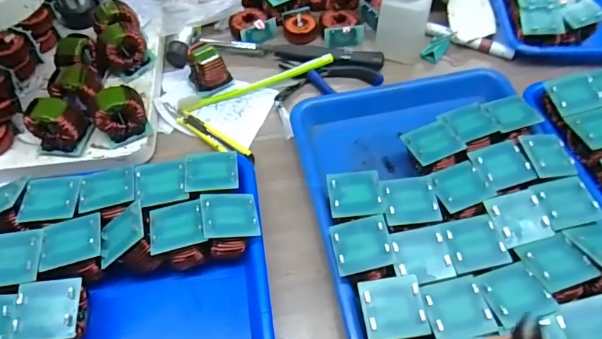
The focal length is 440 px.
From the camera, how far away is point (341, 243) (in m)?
0.36

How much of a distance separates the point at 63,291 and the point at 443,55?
0.49m

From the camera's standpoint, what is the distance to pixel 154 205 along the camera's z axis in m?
0.39

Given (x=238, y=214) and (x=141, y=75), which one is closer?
(x=238, y=214)

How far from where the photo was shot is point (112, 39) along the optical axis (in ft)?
1.59

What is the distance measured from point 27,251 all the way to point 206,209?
0.15m

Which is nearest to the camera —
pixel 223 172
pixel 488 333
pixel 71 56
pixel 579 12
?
pixel 488 333

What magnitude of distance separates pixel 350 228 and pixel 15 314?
0.27 metres

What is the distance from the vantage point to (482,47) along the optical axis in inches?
21.99

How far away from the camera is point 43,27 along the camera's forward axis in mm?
528

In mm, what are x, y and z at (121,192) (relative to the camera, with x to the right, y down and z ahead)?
(-160, 20, 396)

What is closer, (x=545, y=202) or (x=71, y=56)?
(x=545, y=202)

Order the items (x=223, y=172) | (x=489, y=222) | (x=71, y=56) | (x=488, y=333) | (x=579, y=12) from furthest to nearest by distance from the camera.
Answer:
(x=579, y=12)
(x=71, y=56)
(x=223, y=172)
(x=489, y=222)
(x=488, y=333)

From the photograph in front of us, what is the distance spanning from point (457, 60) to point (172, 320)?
18.02 inches

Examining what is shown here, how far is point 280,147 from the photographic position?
48.4cm

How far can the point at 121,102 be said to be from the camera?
0.43 metres

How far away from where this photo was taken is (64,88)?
45.1cm

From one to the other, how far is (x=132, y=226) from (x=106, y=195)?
0.163 ft

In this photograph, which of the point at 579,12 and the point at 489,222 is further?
the point at 579,12

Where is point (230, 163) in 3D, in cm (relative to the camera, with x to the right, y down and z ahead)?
(-6.5, -0.5, 41.1)

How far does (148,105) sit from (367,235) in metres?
0.29

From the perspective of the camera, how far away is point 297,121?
18.47 inches

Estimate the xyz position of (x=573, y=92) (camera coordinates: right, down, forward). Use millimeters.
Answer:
(282, -80, 445)
